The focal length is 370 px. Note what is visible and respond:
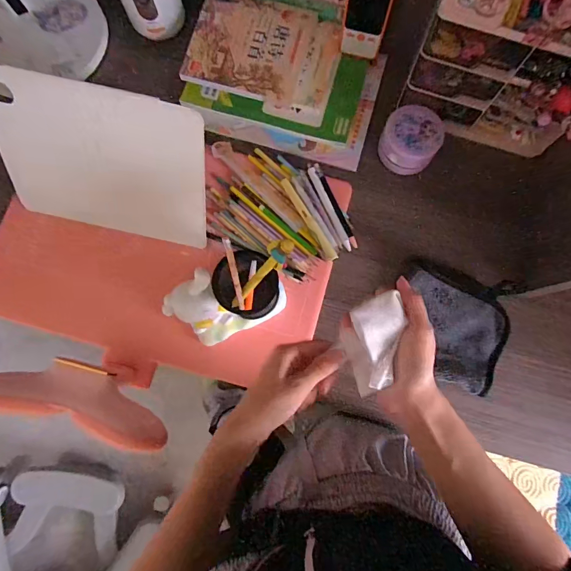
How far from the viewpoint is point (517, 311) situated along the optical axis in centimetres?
50.7

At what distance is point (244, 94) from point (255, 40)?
0.079 meters

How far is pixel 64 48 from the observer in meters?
0.595

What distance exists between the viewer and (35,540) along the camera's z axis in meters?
1.128

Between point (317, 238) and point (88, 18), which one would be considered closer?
point (317, 238)

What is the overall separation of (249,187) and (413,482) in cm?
42.4

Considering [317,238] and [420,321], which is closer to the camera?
[420,321]

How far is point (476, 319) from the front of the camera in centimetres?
49.8

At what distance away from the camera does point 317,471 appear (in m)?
0.385

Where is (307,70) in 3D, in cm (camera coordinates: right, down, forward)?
(3.4, -32.2, 55.1)

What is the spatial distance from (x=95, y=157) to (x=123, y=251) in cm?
13.8

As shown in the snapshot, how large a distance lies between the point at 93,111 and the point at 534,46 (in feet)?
1.629

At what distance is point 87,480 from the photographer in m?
1.230

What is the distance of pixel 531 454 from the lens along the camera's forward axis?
48.1cm

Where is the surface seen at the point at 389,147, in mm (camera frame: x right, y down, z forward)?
(152, -198, 523)

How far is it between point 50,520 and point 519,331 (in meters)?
1.378

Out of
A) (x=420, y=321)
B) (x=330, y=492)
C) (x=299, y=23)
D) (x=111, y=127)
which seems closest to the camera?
(x=420, y=321)

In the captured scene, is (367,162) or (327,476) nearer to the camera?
(327,476)

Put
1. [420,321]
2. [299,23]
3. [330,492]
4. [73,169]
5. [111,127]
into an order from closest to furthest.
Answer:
[420,321]
[330,492]
[111,127]
[73,169]
[299,23]

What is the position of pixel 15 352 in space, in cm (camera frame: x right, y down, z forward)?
(-102.9, 25.8, 148.5)

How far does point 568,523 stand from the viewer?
2.340 ft

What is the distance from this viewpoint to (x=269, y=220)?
0.527 metres

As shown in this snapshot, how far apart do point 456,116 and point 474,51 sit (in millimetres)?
110
